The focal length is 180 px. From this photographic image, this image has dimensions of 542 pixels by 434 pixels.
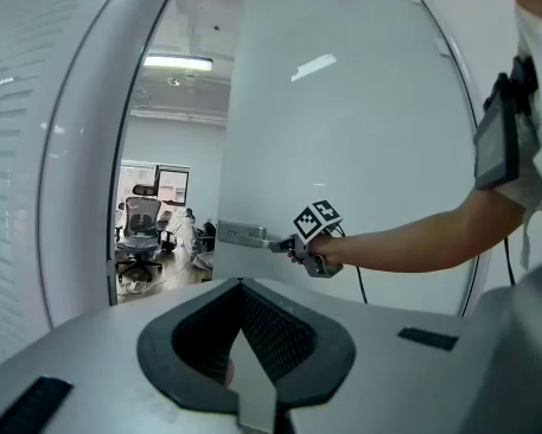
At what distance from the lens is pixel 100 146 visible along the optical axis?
0.10m

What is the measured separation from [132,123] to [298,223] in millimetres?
4261

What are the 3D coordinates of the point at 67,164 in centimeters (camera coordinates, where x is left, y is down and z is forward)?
(15.5, -3.6, 7.9)

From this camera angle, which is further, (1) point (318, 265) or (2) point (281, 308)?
(1) point (318, 265)

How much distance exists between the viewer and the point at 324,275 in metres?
0.42

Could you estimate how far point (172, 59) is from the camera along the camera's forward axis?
48.74 inches

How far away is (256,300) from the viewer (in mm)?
96

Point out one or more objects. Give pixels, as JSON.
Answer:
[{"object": "door", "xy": [352, 128]}]

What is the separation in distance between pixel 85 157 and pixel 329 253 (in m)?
0.43

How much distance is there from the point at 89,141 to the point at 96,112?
0.03 m

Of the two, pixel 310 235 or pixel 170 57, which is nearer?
pixel 310 235

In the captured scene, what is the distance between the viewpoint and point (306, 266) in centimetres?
43.1

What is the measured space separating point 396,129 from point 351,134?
127 mm

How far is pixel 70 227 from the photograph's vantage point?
3.52 inches

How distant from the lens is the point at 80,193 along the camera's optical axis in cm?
9.3

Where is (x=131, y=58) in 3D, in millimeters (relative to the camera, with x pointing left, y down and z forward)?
(135, -160, 103)

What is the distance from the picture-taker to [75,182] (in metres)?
0.09
